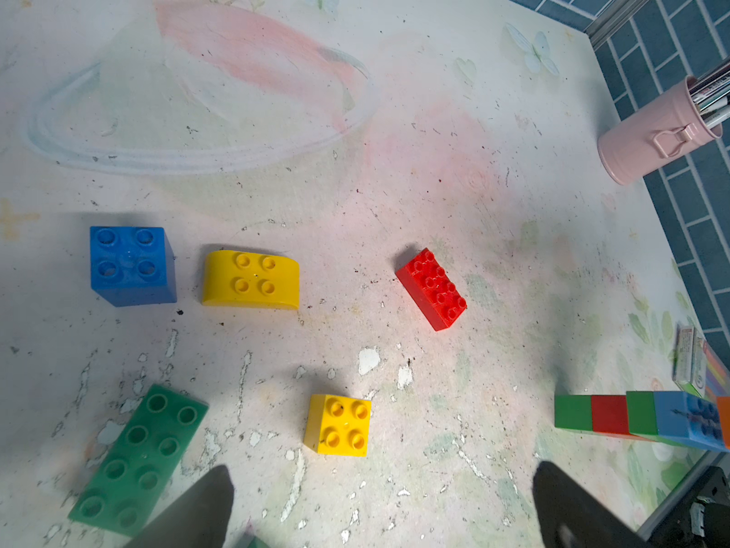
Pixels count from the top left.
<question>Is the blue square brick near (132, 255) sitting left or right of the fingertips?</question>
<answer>Left</answer>
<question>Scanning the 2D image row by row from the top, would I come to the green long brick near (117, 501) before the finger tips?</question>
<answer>No</answer>
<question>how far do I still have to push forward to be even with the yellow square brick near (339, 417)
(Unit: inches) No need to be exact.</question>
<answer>3 in</answer>
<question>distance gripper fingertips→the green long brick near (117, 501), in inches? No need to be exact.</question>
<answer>6 in</answer>
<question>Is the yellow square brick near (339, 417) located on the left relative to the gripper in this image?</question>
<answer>Yes</answer>
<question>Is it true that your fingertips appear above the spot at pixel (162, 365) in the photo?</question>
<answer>No</answer>
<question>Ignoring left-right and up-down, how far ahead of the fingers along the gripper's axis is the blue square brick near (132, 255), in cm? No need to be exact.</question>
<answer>9 cm</answer>
